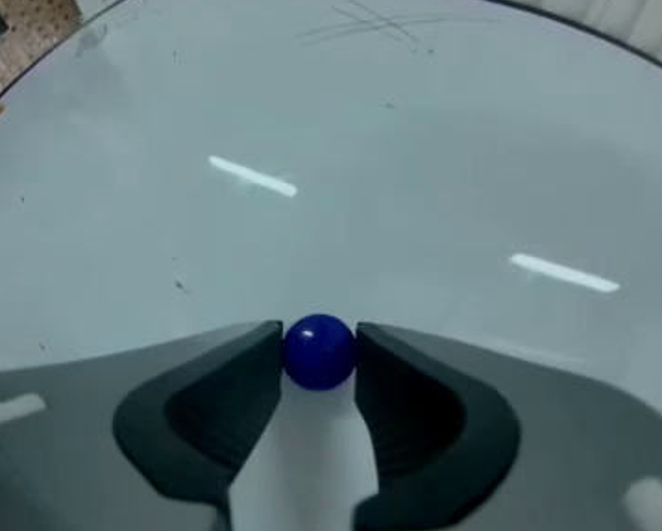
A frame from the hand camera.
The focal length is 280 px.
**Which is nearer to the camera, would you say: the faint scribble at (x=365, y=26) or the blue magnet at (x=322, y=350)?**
the blue magnet

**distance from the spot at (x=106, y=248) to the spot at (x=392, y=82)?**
23 centimetres

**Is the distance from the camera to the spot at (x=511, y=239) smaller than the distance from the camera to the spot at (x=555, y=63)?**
yes

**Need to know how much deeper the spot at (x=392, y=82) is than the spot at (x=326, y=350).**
7 centimetres

